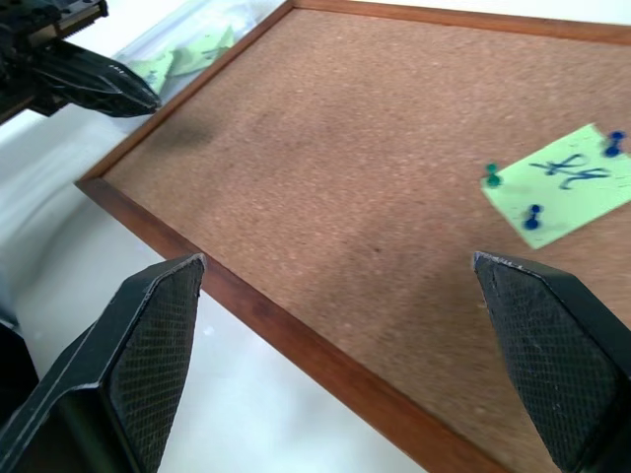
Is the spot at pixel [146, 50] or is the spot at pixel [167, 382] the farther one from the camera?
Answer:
spot at pixel [146, 50]
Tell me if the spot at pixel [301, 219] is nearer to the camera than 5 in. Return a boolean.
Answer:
False
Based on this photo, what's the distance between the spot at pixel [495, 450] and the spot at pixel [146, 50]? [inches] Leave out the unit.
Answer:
21.1
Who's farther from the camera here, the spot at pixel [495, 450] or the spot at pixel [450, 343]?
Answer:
spot at pixel [450, 343]
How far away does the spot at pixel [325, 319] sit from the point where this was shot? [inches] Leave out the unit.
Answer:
7.7
